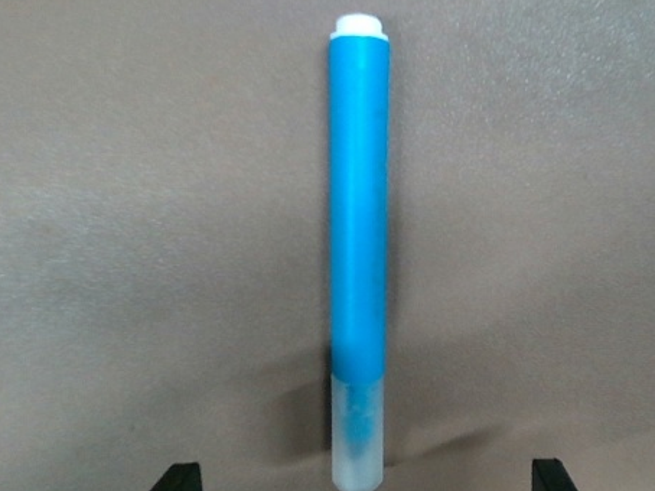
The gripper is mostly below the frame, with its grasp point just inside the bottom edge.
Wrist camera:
How far are the pincers' tips from the blue pen near <358, 41>? (Unit: centimeters) -> 11.8 cm
